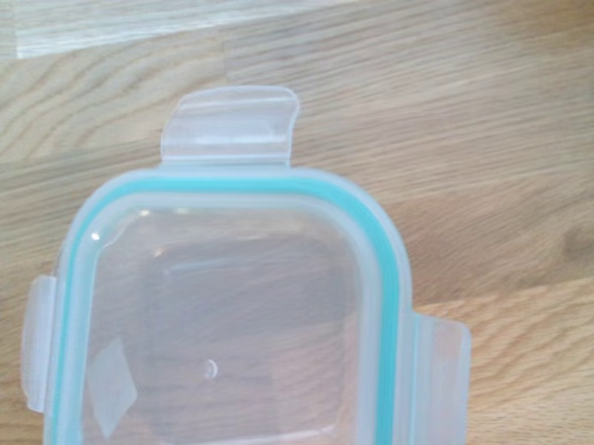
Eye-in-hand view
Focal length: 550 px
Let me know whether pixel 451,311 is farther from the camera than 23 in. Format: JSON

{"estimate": false}

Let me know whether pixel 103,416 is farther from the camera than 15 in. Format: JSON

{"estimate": false}

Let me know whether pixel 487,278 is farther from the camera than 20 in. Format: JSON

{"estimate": false}

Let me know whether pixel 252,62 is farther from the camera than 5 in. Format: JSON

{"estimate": true}

